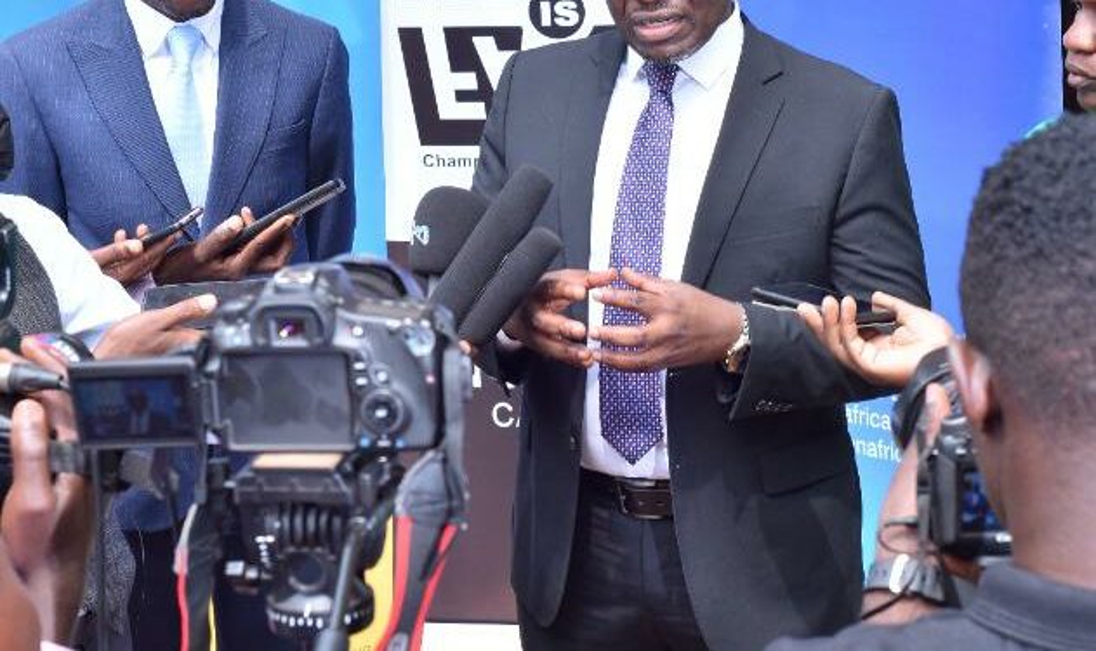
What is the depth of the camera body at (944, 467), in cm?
208.2
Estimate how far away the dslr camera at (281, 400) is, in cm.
210.3
